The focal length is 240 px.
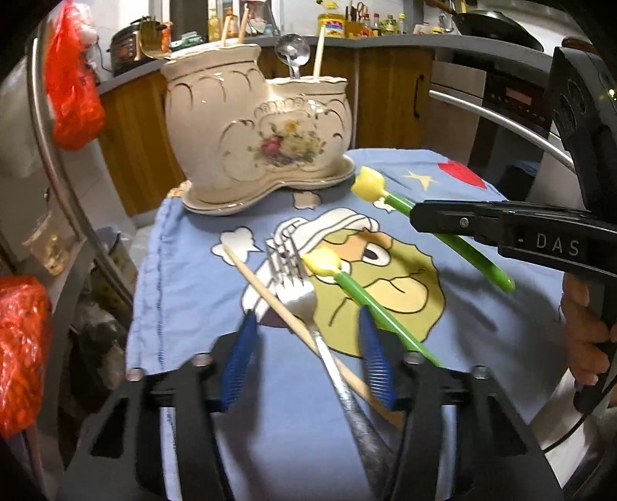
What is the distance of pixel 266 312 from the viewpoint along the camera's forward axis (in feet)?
0.47

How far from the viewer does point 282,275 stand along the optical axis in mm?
165

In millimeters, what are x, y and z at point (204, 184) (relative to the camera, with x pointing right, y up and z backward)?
(-90, 60, -184)

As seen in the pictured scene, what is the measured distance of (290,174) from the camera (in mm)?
217

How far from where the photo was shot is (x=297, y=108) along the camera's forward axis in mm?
169

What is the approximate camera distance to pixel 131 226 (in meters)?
0.98

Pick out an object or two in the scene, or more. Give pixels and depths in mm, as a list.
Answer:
- fork (305, 308): 144 mm

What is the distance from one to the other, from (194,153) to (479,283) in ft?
0.81

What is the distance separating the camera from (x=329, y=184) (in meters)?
0.23

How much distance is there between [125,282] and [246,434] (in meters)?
0.48

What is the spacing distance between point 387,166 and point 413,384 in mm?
275

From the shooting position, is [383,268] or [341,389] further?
[383,268]

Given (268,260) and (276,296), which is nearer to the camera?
(276,296)

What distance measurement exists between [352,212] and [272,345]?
5.64 inches

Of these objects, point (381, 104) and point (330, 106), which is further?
point (381, 104)

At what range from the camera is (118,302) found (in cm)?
52.4

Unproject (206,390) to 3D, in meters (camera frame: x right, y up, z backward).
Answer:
(-0.033, -0.044, -0.063)

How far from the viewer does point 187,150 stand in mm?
155
